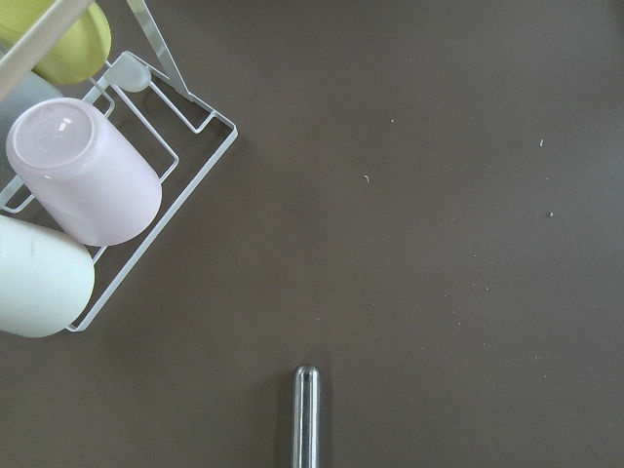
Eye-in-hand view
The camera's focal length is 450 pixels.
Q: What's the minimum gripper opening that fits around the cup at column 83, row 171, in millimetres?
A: About 63 mm, judging by the image.
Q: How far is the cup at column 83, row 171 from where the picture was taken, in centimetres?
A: It's 25.9 cm away.
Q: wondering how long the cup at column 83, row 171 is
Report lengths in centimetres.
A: Maybe 10.1 cm.
